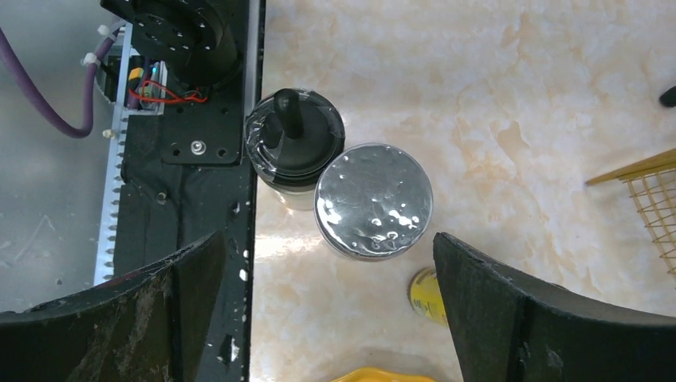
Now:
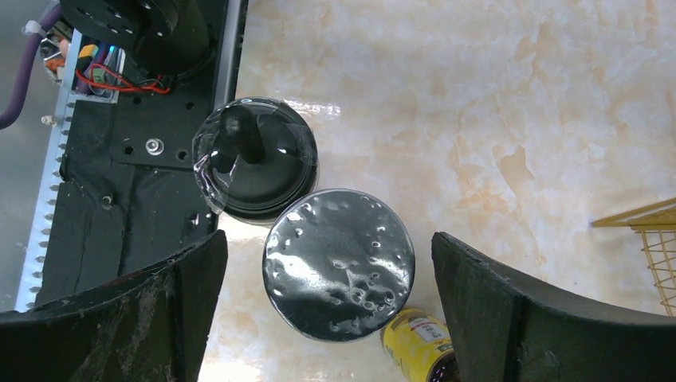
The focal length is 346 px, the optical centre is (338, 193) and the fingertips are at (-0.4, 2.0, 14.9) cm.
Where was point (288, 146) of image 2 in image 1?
[321, 124]
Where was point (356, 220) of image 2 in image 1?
[385, 164]
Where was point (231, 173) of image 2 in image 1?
[278, 147]
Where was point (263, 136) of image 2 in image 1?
[302, 115]
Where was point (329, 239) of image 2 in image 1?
[365, 180]
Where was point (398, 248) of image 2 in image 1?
[419, 184]
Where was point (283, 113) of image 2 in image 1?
[314, 99]
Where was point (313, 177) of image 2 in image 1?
[342, 147]
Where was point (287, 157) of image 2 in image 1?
[321, 132]
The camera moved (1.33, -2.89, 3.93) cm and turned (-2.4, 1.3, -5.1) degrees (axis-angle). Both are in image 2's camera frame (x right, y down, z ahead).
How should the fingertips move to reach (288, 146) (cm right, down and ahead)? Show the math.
In image 1: (321, 124)
Lens distortion: small
Corrected for the turn = (321, 124) rotated by (2.4, -1.3, 5.1) degrees = (320, 107)
Shift in y = 107 - 146 = -39 px
Pixels from centre = 107 - 193 = -86 px
Depth = (focal length * move down - pixels from centre * move ahead) / shift = (346 * (-2.89) - (-86) * 3.93) / (-39) = (-999.94 - (-337.98)) / (-39) = -661.96 / (-39) = 17.0 cm
Right of the camera = (x - centre x) * depth / focal length = (288 - 338) * 17.0 / 346 = -2.5 cm
Down from the camera = (y - centre y) * depth / focal length = (146 - 193) * 17.0 / 346 = -2.3 cm
From the fingertips = (right, down, depth) - fingertips = (-2.5, -2.3, 17.0) - (-0.4, 2.0, 14.9) = (-2.1, -4.3, 2.1) cm
Would the fingertips close on that exact spot? no
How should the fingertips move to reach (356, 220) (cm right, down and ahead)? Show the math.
In image 1: (385, 164)
Lens distortion: small
Corrected for the turn = (385, 164) rotated by (2.4, -1.3, 5.1) degrees = (380, 153)
Shift in y = 153 - 220 = -67 px
Pixels from centre = 153 - 193 = -40 px
Depth = (focal length * move down - pixels from centre * move ahead) / shift = (346 * (-2.89) - (-40) * 3.93) / (-67) = (-999.94 - (-157.2)) / (-67) = -842.74 / (-67) = 12.6 cm
Right of the camera = (x - centre x) * depth / focal length = (356 - 338) * 12.6 / 346 = 0.7 cm
Down from the camera = (y - centre y) * depth / focal length = (220 - 193) * 12.6 / 346 = 1.0 cm
From the fingertips = (right, down, depth) - fingertips = (0.7, 1.0, 12.6) - (-0.4, 2.0, 14.9) = (1.1, -1.0, -2.3) cm
Would the fingertips close on that exact spot? no
